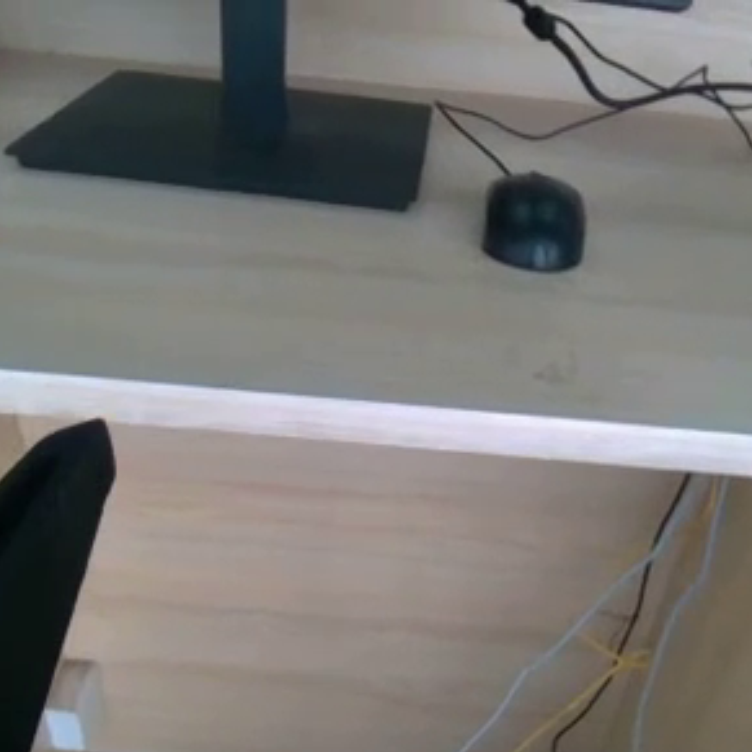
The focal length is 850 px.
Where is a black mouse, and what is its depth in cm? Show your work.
Pixel: (536, 208)
Edges: (487, 222), (585, 222)
Size in pixels = 585 − 487 = 98 px
True size ≈ 4.9 cm
Distance = focal length × true size / size in pixels = 850 × 4.9 / 98 = 42.5 cm
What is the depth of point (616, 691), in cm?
104.4
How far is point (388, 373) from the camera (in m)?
0.34
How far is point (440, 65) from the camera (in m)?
0.66
